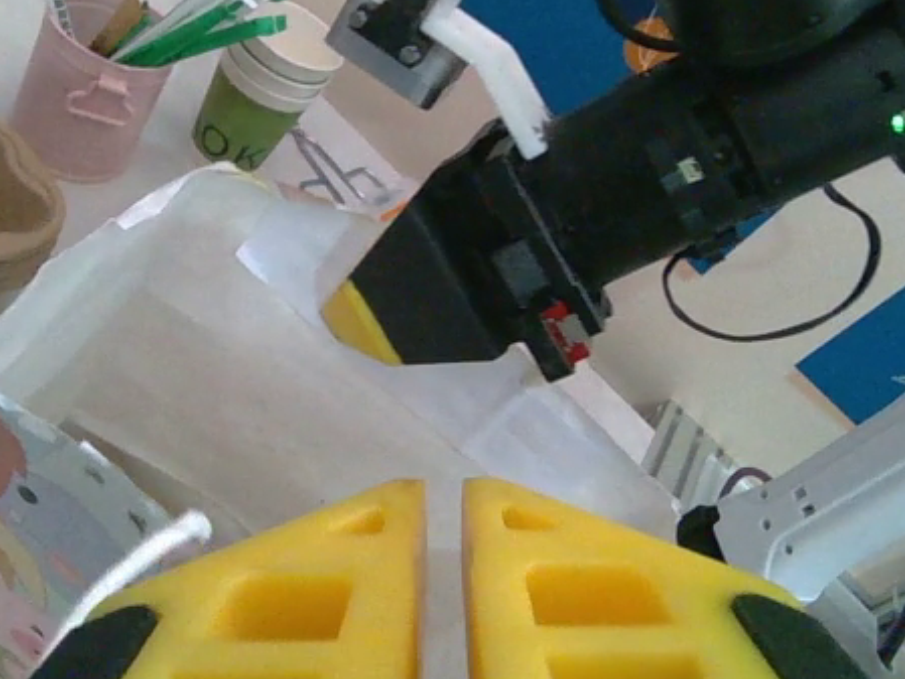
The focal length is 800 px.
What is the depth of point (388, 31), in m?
0.239
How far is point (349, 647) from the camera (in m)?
0.058
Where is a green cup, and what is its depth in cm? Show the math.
Location: (242, 127)
Edge pixels: (204, 156), (316, 16)
Apparent size = √((316 − 204)² + (156 − 16)²) = 179 px
Actual size ≈ 15.0 cm
Distance = focal length × actual size ÷ apparent size = 800 × 15.0 ÷ 179 = 67.0 cm
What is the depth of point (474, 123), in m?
0.867
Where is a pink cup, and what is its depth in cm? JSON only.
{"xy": [83, 115], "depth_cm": 54.4}
